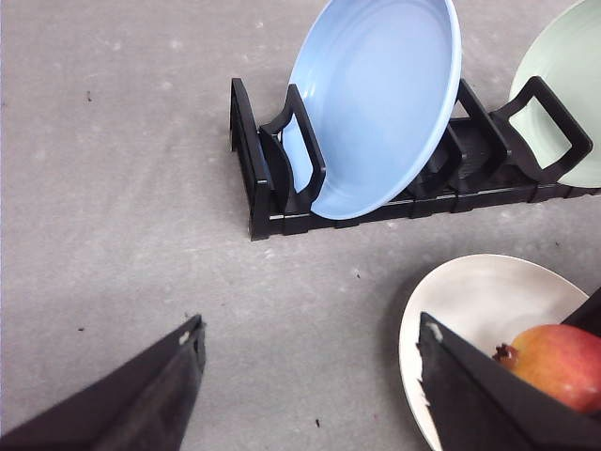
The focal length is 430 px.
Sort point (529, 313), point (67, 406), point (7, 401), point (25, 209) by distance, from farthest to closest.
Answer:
point (529, 313) > point (25, 209) > point (7, 401) > point (67, 406)

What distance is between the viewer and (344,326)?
34.6cm

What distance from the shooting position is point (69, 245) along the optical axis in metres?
0.344

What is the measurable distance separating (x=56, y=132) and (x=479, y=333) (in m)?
0.424

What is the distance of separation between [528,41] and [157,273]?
2.040 ft

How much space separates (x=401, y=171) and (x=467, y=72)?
34.7 centimetres

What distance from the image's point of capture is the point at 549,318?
382 mm

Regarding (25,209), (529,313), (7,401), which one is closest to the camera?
(7,401)

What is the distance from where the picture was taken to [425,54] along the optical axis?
12.13 inches

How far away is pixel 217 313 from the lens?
1.096ft

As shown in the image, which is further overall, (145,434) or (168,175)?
(168,175)

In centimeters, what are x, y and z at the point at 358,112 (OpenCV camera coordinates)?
(3.9, -9.7, 36.9)

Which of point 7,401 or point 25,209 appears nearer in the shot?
point 7,401

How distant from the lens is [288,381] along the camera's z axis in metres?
0.315

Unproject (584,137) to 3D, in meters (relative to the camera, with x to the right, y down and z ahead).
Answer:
(0.262, -0.084, 0.412)

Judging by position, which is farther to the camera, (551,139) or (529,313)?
(551,139)

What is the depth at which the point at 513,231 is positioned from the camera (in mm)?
434

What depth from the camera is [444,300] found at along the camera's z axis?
370mm

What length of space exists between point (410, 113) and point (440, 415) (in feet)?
0.820

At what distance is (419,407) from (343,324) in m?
0.083

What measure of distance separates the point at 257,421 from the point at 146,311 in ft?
0.382

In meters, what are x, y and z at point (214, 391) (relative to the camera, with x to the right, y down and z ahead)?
(-0.069, 0.117, 0.302)

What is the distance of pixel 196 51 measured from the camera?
509 mm
